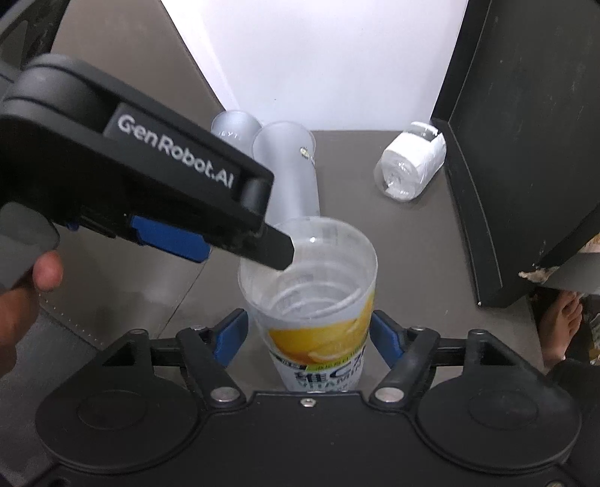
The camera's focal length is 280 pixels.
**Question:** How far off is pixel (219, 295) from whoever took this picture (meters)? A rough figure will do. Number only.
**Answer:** 0.27

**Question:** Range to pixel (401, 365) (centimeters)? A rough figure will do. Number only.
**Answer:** 7

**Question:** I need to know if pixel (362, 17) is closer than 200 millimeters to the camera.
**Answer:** no

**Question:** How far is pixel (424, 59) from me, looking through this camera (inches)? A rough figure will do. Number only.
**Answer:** 12

